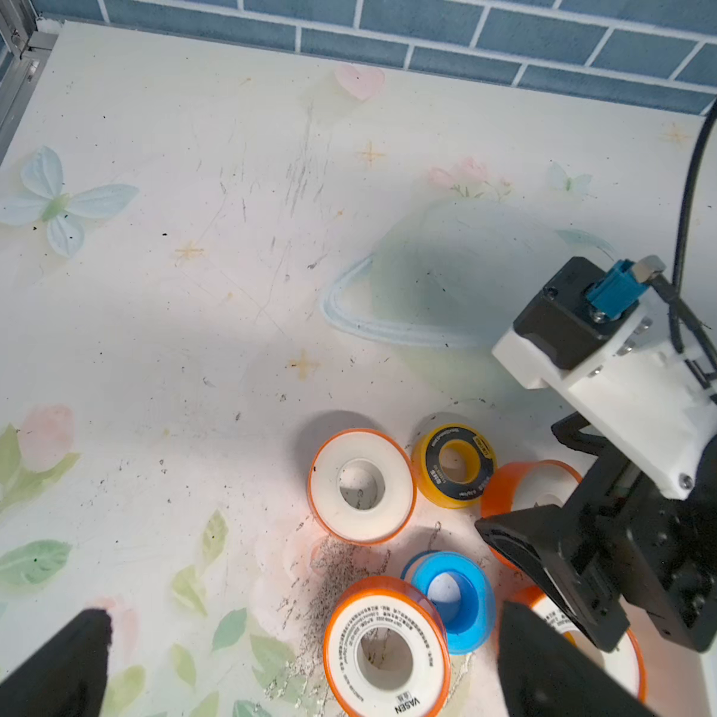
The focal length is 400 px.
Q1. Would nudging the orange-and-white spool at (400, 688) a little to the left in the camera's view make the gap between the orange-and-white spool at (400, 688) and the gripper smaller or larger?
A1. smaller

Q2. If a tool sits on the right side of the blue spool at (467, 616) in the camera's view and pushes it sideways, will the blue spool at (467, 616) move away from the gripper?
A2. no

